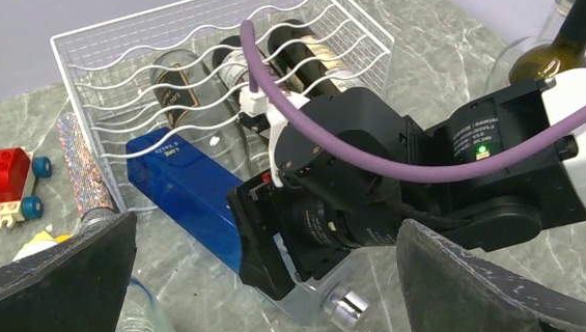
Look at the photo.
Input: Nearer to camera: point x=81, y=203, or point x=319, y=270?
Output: point x=319, y=270
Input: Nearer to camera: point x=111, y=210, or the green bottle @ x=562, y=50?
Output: green bottle @ x=562, y=50
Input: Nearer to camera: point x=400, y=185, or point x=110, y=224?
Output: point x=110, y=224
